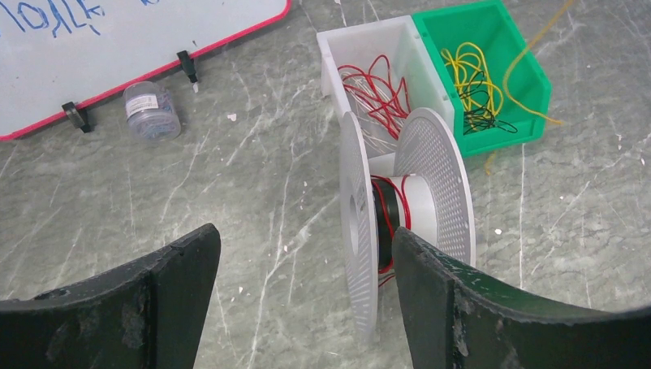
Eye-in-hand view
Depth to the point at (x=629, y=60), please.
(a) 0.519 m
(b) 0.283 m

a

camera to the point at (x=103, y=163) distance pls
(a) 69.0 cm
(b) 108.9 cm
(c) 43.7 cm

c

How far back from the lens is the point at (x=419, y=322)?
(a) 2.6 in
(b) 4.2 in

b

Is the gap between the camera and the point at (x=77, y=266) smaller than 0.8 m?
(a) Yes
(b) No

a

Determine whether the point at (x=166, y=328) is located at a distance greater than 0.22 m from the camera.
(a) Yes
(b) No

b

